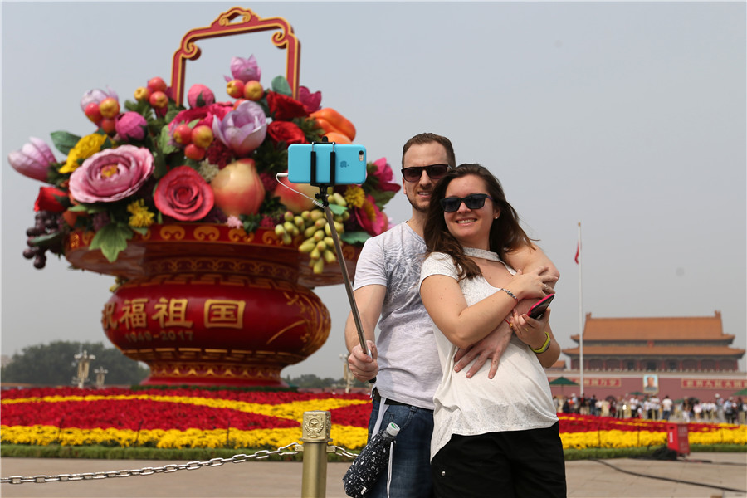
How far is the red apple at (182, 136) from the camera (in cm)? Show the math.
Edge pixels: (182, 123), (182, 145)
Actual size ≈ 30.1 cm
Size in pixels = 145 - 123 = 22 px
Focal length ≈ 670 px
Depth = focal length · actual size / size in pixels = 670 · 30.1 / 22 = 916.7 cm
